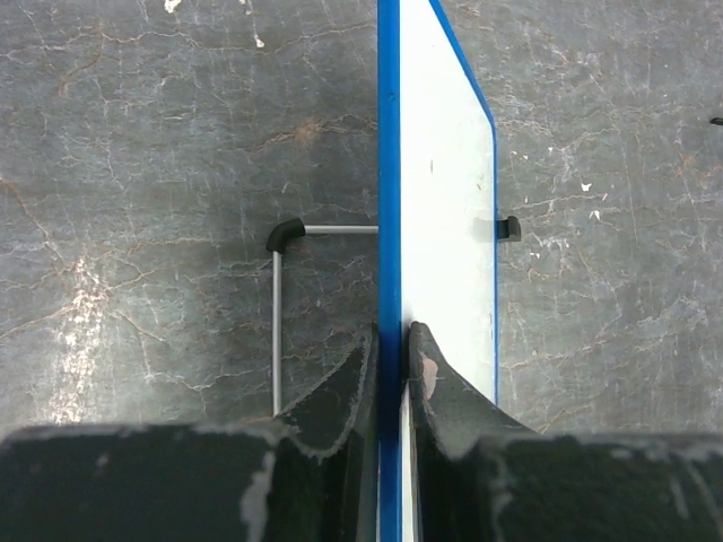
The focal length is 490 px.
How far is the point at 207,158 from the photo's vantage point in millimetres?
279

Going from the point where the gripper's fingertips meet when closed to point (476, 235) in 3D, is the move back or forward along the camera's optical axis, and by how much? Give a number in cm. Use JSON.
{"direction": "forward", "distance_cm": 11.0}

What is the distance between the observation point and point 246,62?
0.287 m

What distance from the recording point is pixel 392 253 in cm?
13.5

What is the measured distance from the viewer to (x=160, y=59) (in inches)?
10.66

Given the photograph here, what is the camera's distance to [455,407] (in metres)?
0.083

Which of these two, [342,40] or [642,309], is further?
[642,309]

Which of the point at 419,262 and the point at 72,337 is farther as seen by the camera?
the point at 72,337

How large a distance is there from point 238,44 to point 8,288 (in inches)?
6.87

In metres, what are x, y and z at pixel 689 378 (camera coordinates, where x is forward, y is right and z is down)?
(0.432, 0.309, 0.102)

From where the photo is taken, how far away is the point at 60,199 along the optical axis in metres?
0.254

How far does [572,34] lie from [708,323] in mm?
300

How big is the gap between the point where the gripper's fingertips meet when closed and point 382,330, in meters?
0.018

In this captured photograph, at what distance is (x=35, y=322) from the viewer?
25.1 centimetres

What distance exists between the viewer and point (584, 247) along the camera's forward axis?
383 millimetres

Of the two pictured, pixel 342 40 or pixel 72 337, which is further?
pixel 342 40

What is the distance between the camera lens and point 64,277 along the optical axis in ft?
0.837

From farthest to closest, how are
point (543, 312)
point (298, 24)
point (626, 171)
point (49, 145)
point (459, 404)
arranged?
point (626, 171) > point (543, 312) > point (298, 24) > point (49, 145) > point (459, 404)

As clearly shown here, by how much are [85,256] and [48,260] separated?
16 mm

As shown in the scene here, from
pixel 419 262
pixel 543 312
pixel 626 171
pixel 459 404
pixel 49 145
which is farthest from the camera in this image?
pixel 626 171

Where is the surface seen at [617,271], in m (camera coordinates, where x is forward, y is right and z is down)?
(0.396, 0.217, 0.001)

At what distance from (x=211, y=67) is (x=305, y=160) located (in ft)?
0.235

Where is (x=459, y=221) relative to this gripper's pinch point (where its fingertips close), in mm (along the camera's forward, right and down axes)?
(70, 34, -41)

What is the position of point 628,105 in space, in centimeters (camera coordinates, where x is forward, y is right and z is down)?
(40.2, 23.1, -14.3)

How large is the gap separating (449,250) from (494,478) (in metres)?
0.169

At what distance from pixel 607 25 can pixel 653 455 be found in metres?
0.461

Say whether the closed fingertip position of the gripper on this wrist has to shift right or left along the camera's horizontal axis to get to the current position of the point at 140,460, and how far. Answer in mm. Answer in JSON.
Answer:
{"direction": "left", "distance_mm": 26}
